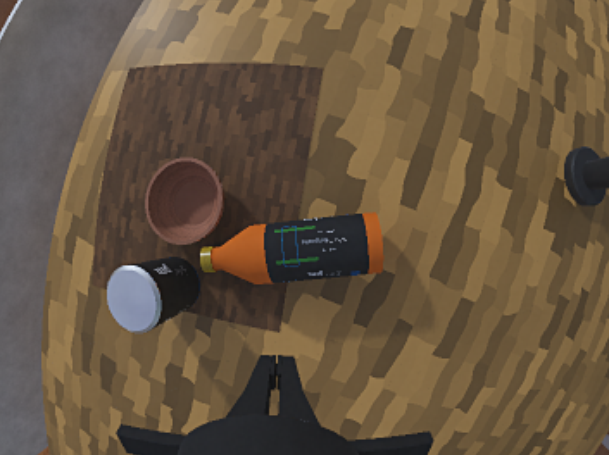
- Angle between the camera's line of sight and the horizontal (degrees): 85 deg
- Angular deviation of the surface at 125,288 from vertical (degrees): 90 deg
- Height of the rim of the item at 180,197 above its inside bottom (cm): 3.6 cm
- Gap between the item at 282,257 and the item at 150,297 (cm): 2.6 cm
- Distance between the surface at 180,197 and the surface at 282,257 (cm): 17.2 cm
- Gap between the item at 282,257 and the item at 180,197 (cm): 0.9 cm
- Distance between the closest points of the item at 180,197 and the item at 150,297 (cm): 2.2 cm
